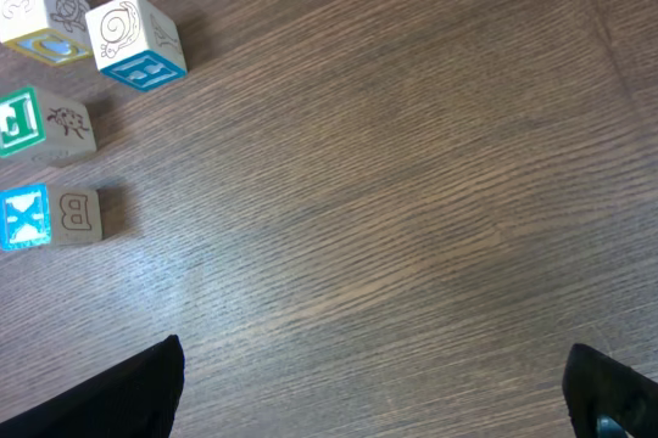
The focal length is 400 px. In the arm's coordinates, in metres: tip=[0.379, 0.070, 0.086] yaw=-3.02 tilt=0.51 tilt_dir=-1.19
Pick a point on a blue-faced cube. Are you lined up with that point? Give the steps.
Blue-faced cube: pixel (135, 38)
Spot straight below the gripper: (403, 301)
Offset right in the image ≈ -0.127 m
Offset up in the image ≈ 0.126 m
Image right, in the arm's axes = (cos(yaw), sin(yaw)) = (cos(-3.02), sin(-3.02)) = (-0.993, -0.121)
Image up, in the arm's axes = (-sin(yaw), cos(yaw)) = (0.121, -0.993)
Move = offset right * image right + offset up * image up = -0.127 * (-0.993, -0.121) + 0.126 * (0.121, -0.993) = (0.141, -0.110) m
New position = tip + move = (0.379, 0.070) + (0.141, -0.110) = (0.520, -0.040) m
Distance to move = sqrt(0.141^2 + (-0.110)^2) = 0.179 m
Lined up (within 0.02 m)? 0.179 >= 0.02, so no
